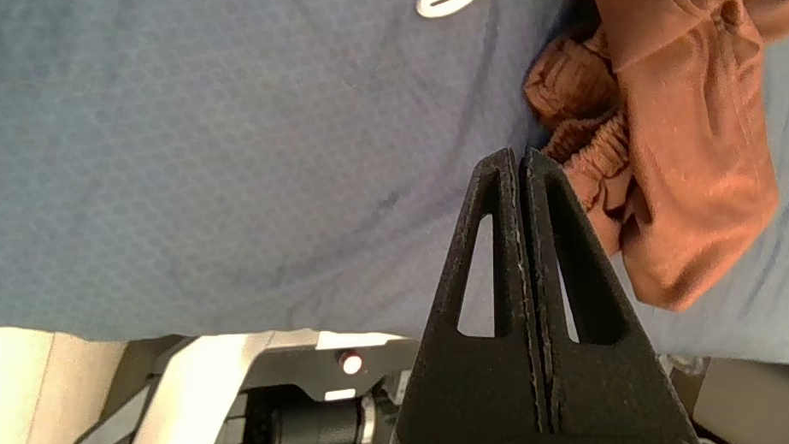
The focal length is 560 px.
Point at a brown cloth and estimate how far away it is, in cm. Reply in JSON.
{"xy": [643, 92], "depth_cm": 30.7}
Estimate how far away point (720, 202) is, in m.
0.349
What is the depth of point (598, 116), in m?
0.349
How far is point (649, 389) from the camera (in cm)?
7.6
